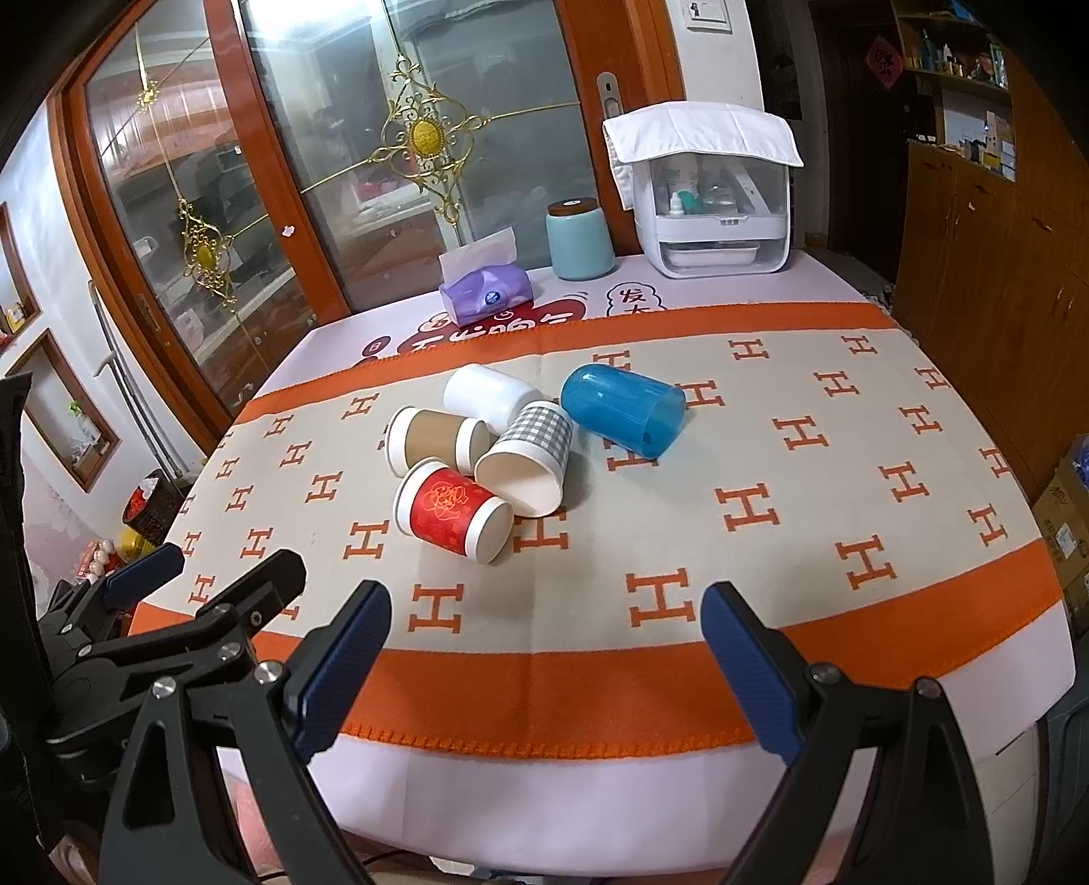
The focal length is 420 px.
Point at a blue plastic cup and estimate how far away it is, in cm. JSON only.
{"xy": [623, 409], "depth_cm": 35.1}
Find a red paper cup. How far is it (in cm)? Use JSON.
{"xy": [453, 512], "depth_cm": 30.6}
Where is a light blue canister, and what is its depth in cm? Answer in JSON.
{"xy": [580, 239], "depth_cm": 62.5}
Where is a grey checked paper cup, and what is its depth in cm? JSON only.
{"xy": [529, 458], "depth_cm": 31.4}
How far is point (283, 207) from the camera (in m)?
0.635
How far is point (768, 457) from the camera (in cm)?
34.6
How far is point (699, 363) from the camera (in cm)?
45.7
